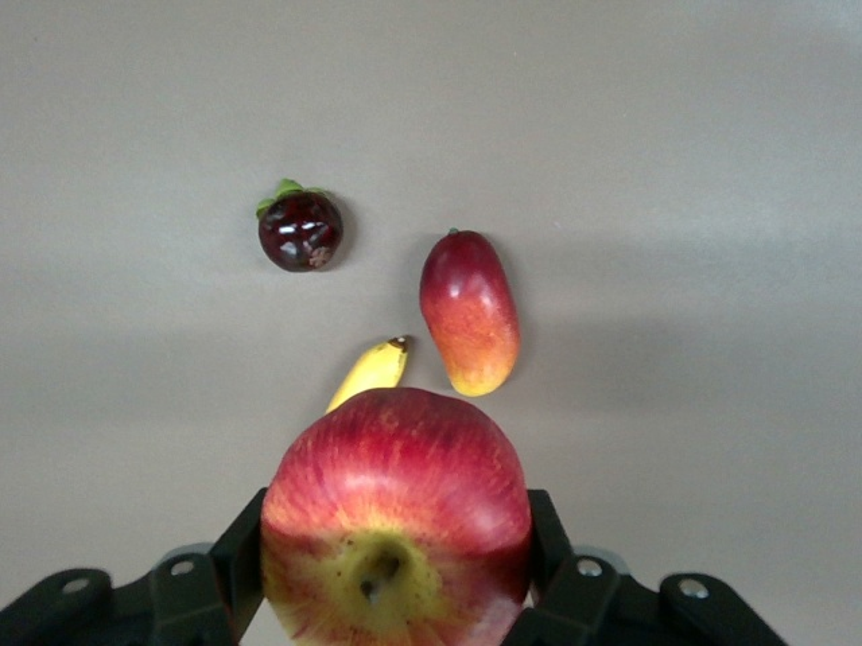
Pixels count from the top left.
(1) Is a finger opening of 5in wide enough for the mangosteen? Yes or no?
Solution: yes
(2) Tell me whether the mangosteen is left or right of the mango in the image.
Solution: left
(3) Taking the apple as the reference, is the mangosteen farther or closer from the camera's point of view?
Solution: farther
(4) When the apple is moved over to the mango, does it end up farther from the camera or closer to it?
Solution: farther
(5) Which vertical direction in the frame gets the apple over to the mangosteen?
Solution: up
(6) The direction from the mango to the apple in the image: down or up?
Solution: down
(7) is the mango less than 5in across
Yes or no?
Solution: yes
